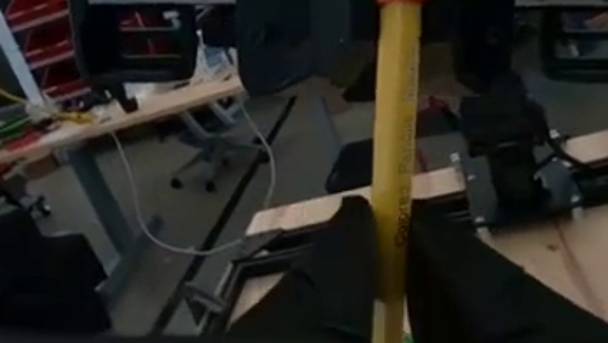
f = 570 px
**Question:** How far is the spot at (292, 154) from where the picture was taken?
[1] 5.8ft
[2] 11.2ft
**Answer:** [2]

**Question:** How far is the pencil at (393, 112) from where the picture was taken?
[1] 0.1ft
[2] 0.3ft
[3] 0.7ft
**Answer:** [2]

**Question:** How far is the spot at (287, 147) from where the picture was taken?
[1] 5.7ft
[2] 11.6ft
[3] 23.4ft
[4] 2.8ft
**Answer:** [2]

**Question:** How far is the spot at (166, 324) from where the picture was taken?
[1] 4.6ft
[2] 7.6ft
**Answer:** [2]

